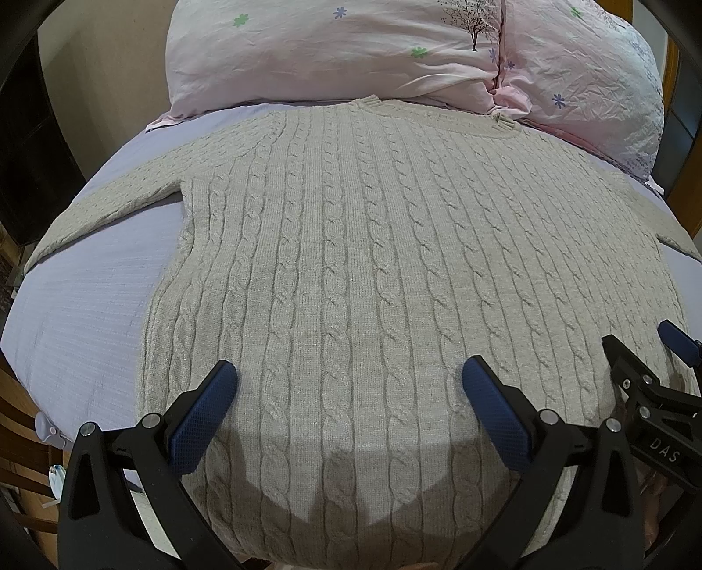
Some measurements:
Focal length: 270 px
Which has more distance from the camera: the surface at (513, 199) or the surface at (424, 347)? -> The surface at (513, 199)
Which has more distance from the camera: the surface at (196, 493) or the surface at (459, 317)? -> The surface at (459, 317)
Which has more distance from the camera: the surface at (303, 350) or the surface at (240, 73)? -> The surface at (240, 73)
What distance separates the surface at (141, 155) from the camera? Round it. -> 10 inches
Can you measure the surface at (240, 73) to the surface at (513, 199)? Round it. -> 14 inches
